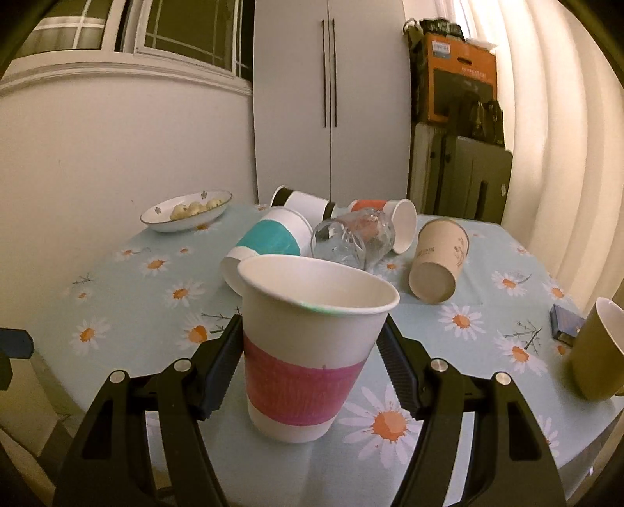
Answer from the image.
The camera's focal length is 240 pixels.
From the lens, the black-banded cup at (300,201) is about 34.7 cm away.
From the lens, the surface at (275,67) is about 116.1 cm away.
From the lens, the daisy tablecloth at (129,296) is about 23.6 cm away.
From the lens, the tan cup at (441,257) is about 20.8 cm away.
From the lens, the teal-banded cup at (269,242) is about 23.1 cm away.
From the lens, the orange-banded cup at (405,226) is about 31.1 cm away.
